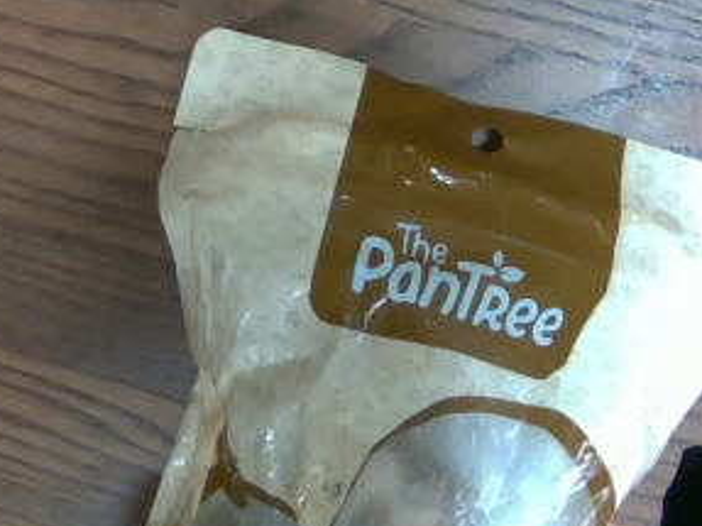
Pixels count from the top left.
Question: The spot at pixel (490, 392) nearer to the lens than the spot at pixel (169, 500)? (Y/N)
Answer: Y.

Question: Quick one: the spot at pixel (140, 167) nearer the lens than the spot at pixel (397, 179)? (Y/N)
Answer: N.

Question: Depth of the spot at pixel (448, 326) from the viewer? Measure in cm.
Answer: 18.9 centimeters.

Question: What depth does the camera see the spot at pixel (610, 250) at? Measure in cm.
Answer: 19.8 centimeters.

